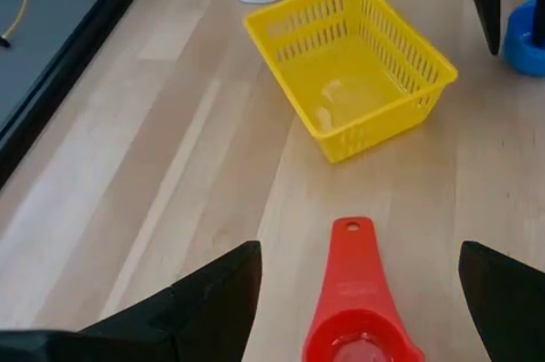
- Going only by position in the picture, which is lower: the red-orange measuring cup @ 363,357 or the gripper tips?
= the red-orange measuring cup @ 363,357
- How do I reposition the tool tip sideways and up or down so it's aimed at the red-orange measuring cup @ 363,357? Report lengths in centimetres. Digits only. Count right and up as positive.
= 1.3, -11.3
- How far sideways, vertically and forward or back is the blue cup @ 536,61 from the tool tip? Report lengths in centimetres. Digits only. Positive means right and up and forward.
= 16.3, 5.2, 22.4
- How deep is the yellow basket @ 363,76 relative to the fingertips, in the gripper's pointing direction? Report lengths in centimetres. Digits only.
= 26.2
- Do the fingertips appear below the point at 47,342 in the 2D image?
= no
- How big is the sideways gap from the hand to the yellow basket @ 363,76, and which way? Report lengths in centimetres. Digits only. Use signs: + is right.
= 2.5
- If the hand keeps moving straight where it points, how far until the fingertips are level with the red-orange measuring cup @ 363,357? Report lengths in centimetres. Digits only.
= 7.7
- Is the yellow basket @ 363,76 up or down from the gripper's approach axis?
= up
